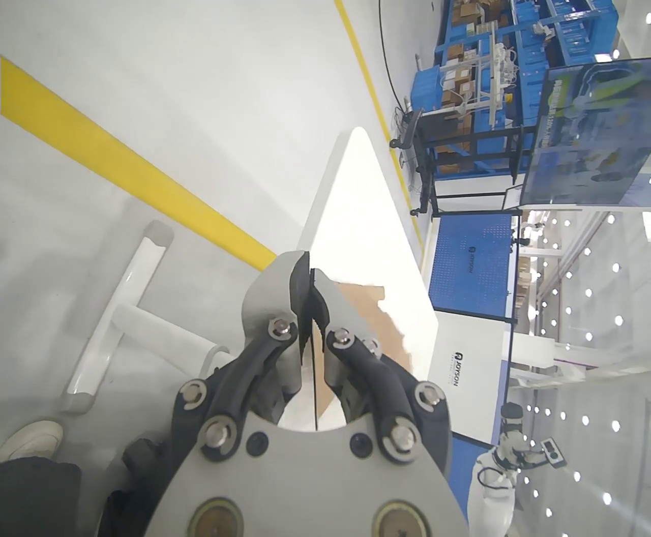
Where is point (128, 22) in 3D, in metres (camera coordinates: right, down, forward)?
(-0.461, -0.634, 0.542)

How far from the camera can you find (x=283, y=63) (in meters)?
0.983

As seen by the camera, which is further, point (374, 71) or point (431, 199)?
point (431, 199)

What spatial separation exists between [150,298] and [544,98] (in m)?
2.520

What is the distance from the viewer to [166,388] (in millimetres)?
680

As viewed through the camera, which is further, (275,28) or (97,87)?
(275,28)

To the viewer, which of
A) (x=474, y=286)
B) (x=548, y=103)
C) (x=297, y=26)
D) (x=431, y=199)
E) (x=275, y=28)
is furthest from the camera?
(x=431, y=199)

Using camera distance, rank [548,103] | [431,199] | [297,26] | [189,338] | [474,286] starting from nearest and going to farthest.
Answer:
[189,338] < [297,26] < [548,103] < [474,286] < [431,199]

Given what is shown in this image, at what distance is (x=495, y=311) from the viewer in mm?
2962

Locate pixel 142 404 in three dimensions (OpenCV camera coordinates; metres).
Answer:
(-0.455, 0.354, 0.630)

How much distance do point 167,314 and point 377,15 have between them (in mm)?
2410

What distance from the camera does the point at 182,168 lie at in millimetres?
701

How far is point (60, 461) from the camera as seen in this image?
1.577ft

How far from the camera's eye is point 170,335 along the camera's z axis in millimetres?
410

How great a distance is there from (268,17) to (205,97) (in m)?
0.508

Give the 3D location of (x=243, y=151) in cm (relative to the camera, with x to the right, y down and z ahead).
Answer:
(-24.5, -43.7, 86.8)

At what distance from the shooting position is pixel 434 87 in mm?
2320

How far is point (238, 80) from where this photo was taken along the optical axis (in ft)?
2.698

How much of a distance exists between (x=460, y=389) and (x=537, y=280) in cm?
357.9

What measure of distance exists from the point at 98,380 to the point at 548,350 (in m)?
5.882

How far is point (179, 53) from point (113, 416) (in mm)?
1001

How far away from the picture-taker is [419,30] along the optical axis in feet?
8.534

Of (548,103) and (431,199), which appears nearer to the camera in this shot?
(548,103)
